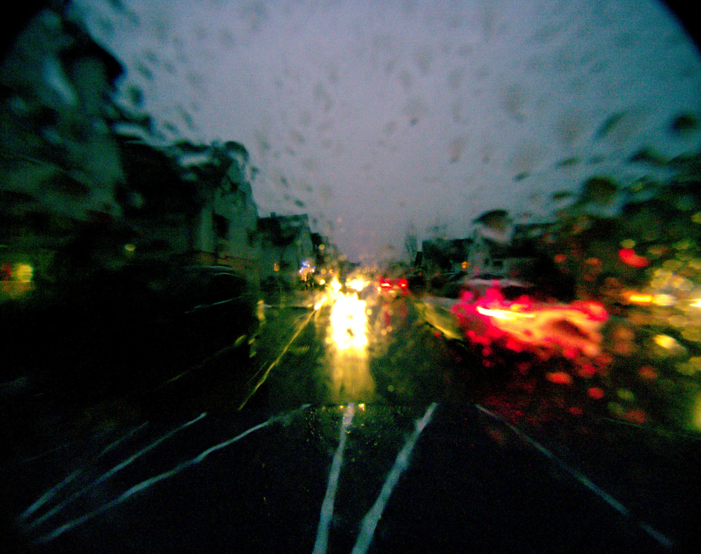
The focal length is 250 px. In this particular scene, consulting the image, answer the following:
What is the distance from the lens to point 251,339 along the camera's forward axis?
15.3ft

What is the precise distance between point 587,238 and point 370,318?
751 centimetres

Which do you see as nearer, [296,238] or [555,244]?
[555,244]

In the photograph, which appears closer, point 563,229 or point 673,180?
point 563,229

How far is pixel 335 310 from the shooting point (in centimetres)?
1285

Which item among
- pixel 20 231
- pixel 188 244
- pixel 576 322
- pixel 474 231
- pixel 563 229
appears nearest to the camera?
pixel 576 322

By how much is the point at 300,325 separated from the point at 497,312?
6471 millimetres

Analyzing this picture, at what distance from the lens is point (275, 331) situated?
7.74 metres

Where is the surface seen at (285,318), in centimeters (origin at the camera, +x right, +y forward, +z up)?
(-270, 1008, -158)

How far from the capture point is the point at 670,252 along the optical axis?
1681 cm

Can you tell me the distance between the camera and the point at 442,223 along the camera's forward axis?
17247 millimetres

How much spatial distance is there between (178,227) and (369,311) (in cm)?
1010

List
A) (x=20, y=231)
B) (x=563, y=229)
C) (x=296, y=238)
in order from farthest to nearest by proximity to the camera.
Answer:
(x=296, y=238), (x=563, y=229), (x=20, y=231)

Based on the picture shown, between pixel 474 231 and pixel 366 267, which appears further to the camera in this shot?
pixel 366 267

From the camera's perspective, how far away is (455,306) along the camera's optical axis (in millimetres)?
5458

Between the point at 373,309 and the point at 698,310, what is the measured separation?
29.9 ft

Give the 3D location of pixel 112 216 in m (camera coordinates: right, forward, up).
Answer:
(-6.66, 6.85, 1.76)

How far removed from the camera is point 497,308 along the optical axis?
403 centimetres

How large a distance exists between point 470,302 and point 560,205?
5.90 meters

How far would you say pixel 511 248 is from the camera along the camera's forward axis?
34.5 m

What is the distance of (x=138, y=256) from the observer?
39.1 ft

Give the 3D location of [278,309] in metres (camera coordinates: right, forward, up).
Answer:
(-3.55, 11.99, -1.46)

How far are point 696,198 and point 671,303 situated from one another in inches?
775
